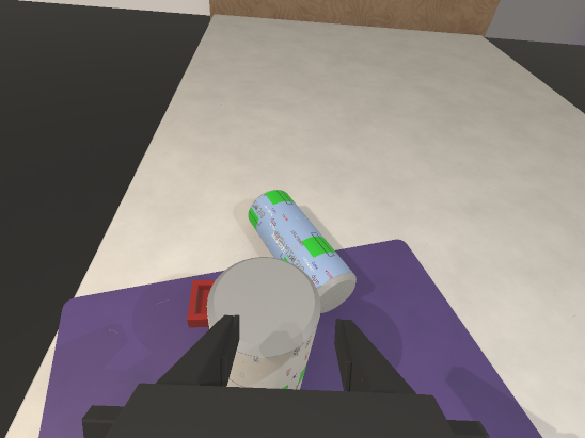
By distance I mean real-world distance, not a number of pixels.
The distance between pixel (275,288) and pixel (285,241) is 130 mm.
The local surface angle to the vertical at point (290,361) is 0 degrees.
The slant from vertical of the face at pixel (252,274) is 90 degrees.
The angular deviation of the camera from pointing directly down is 46 degrees.
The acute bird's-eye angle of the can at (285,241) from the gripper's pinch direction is 59 degrees.
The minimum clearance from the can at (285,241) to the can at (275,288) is 35 mm.
